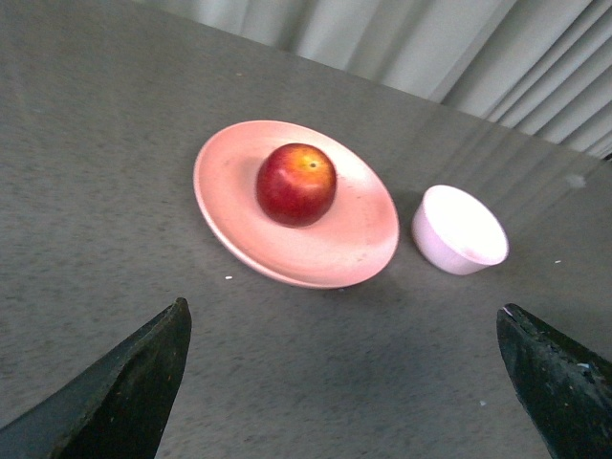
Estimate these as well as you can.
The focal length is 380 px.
the apple measured width (inches): 2.9
viewer distance to the plate at (345,248) (inches): 15.7
the apple at (296,177) → the plate at (345,248) length (inches): 3.9
